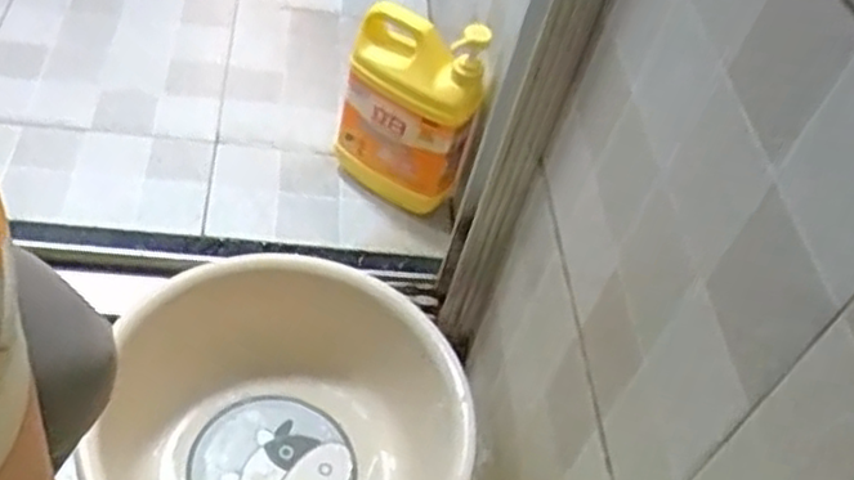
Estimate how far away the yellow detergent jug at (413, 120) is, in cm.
94.7
